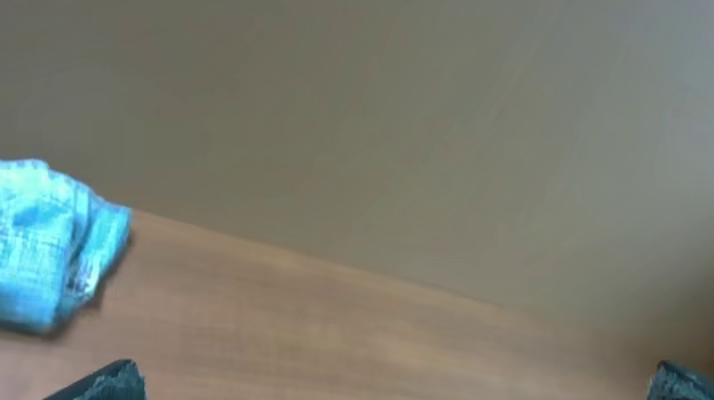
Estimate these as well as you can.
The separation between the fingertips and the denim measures 16.9in.
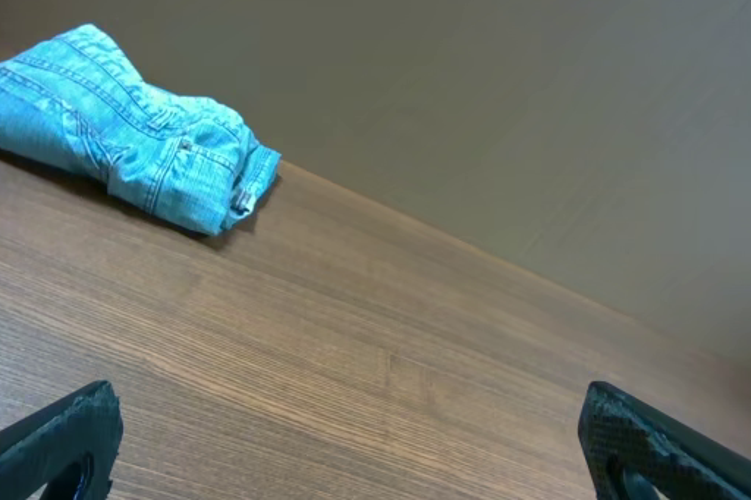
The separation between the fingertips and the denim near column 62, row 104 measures 15.6in.
